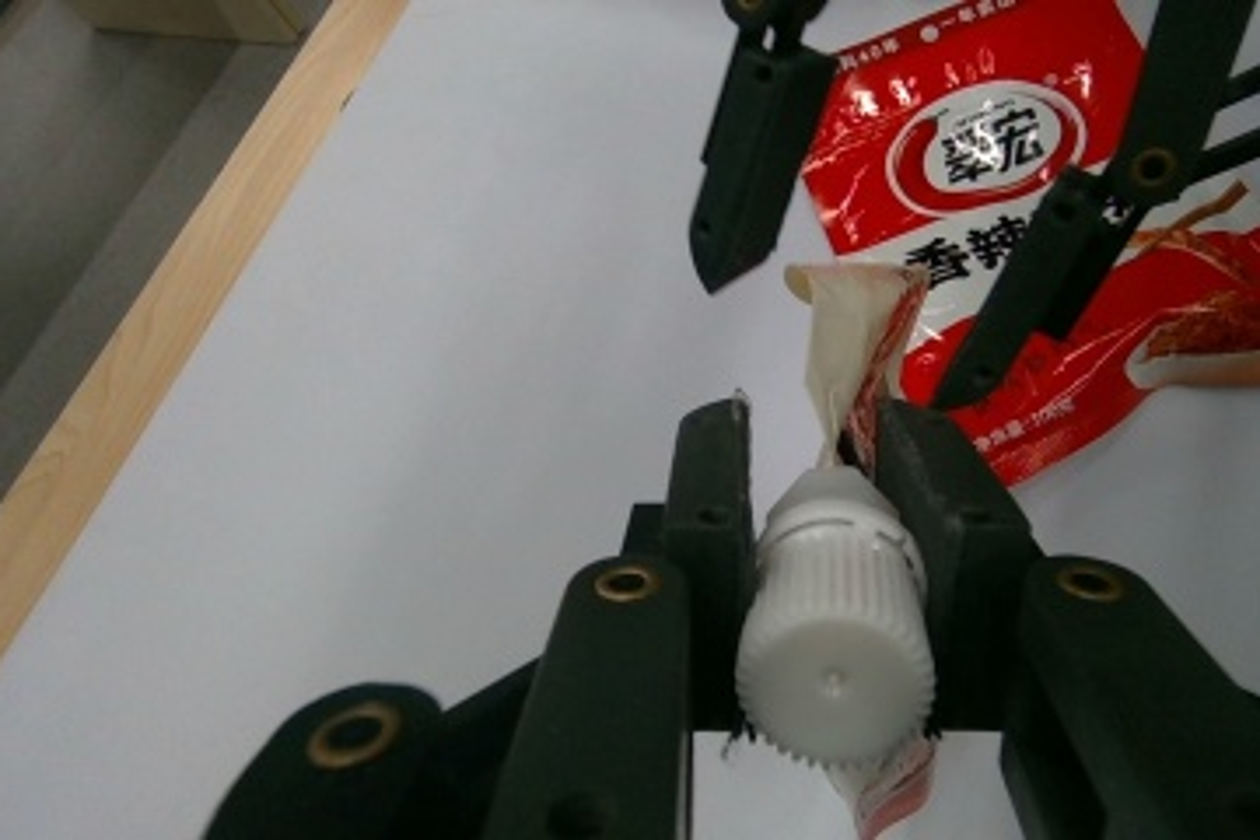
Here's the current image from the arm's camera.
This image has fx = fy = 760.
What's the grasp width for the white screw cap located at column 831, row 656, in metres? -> I'd put it at 0.02 metres.
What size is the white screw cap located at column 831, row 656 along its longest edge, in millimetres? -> About 33 millimetres, I think.
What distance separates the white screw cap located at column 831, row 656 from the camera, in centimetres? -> 7 centimetres from the camera.
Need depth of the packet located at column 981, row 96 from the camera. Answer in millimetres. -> Roughly 337 millimetres.
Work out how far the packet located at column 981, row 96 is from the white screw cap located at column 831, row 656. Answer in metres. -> Best guess: 0.33 metres.
